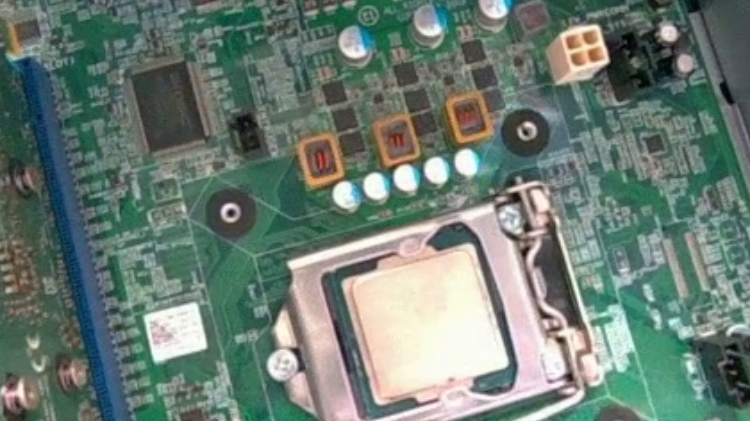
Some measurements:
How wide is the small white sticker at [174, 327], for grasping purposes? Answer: I'd put it at 1.3 cm.
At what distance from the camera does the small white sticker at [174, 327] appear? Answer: Somewhere near 16.7 cm.
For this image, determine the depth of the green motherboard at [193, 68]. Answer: Its depth is about 17.3 cm.
